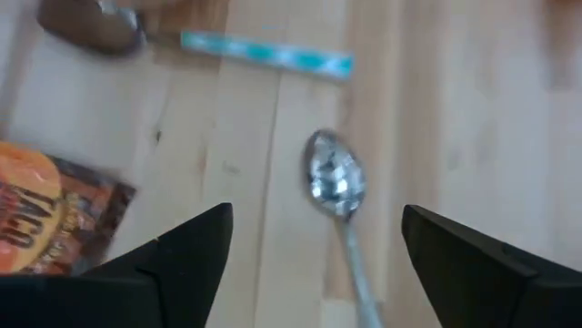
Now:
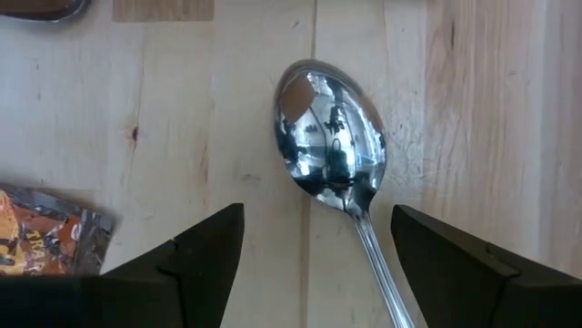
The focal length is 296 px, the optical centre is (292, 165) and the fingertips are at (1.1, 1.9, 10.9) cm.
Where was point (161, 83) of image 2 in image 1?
[180, 106]
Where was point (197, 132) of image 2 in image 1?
[201, 139]
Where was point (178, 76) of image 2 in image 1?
[192, 104]
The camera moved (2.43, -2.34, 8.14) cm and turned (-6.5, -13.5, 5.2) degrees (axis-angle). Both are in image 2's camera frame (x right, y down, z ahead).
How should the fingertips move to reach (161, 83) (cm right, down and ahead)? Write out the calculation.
In image 1: (180, 106)
Lens distortion: small
Without the rotation = (180, 106) rotated by (6.5, 13.5, -5.2) degrees = (246, 82)
Parallax in x = 246 − 161 = 85 px
Pixels from centre = 246 − 292 = -46 px
Depth = (focal length × move right − pixels from centre × move ahead) / parallax = (296 × 2.43 − (-46) × 8.14) / 85 = (719.28 − (-374.44)) / 85 = 1093.72 / 85 = 12.9 cm
Right of the camera = (x − centre x) × depth / focal length = (161 − 292) × 12.9 / 296 = -5.7 cm
Down from the camera = (y − centre y) × depth / focal length = (83 − 165) × 12.9 / 296 = -3.6 cm
Offset = (right, down, depth) − fingertips = (-5.7, -3.6, 12.9) − (1.1, 1.9, 10.9) = (-6.8, -5.5, 2.0) cm
Between the fingers? no
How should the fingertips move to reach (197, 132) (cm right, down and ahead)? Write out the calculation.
In image 1: (201, 139)
Lens distortion: small
Without the rotation = (201, 139) rotated by (6.5, 13.5, -5.2) degrees = (269, 112)
Parallax in x = 269 − 197 = 72 px
Pixels from centre = 269 − 292 = -23 px
Depth = (focal length × move right − pixels from centre × move ahead) / parallax = (296 × 2.43 − (-23) × 8.14) / 72 = (719.28 − (-187.22)) / 72 = 906.5 / 72 = 12.6 cm
Right of the camera = (x − centre x) × depth / focal length = (197 − 292) × 12.6 / 296 = -4.0 cm
Down from the camera = (y − centre y) × depth / focal length = (132 − 165) × 12.6 / 296 = -1.4 cm
Offset = (right, down, depth) − fingertips = (-4.0, -1.4, 12.6) − (1.1, 1.9, 10.9) = (-5.1, -3.3, 1.7) cm
Between the fingers? no
